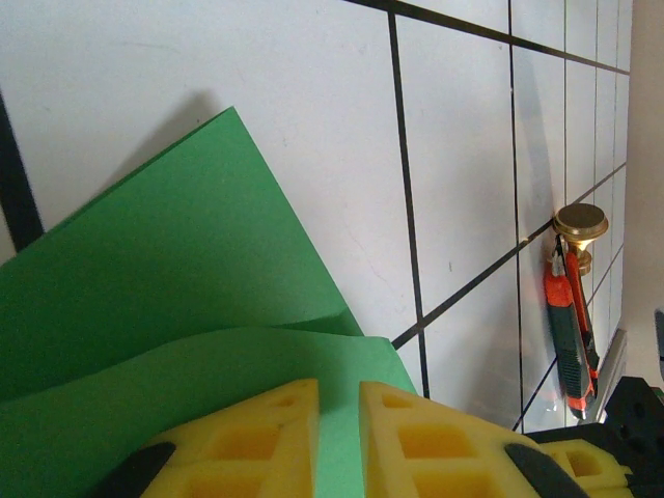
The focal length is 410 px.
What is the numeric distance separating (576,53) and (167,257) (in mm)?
320

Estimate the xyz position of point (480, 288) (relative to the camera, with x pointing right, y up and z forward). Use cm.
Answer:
(6.6, -1.6, 17.9)

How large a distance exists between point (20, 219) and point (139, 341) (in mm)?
25

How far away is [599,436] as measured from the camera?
0.541ft

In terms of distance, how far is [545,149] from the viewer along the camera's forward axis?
240mm

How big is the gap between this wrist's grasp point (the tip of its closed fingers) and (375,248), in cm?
4.5

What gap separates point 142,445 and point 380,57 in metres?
0.11

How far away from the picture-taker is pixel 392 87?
121mm

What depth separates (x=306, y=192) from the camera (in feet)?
0.32

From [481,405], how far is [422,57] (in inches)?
5.91

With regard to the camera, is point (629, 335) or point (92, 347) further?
point (629, 335)

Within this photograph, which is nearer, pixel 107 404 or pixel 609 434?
pixel 107 404

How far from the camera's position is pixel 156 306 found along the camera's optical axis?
0.07m

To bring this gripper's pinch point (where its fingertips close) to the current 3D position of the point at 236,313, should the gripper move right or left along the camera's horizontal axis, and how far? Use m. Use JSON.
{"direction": "left", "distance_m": 0.020}

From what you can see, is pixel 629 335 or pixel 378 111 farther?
pixel 629 335

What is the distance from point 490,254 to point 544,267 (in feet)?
0.29

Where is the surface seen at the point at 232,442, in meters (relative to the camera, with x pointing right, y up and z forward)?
(-0.017, -0.034, 0.072)

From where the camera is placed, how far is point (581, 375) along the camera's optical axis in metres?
0.28

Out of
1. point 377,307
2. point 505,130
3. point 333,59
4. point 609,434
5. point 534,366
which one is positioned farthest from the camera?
point 534,366

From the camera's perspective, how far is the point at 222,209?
3.10 inches

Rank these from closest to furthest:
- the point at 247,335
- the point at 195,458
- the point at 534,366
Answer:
the point at 195,458
the point at 247,335
the point at 534,366

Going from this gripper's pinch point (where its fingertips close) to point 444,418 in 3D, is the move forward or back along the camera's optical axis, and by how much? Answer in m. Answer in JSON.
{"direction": "back", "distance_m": 0.022}

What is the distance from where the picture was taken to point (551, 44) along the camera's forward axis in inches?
9.28

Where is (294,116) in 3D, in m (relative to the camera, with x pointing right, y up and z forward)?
(-0.008, 0.030, 0.093)

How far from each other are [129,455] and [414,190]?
10.5 centimetres

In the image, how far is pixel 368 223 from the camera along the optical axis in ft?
0.38

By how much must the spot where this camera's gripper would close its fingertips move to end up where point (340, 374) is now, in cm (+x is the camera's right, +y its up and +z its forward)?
(0.1, 0.4, 0.6)
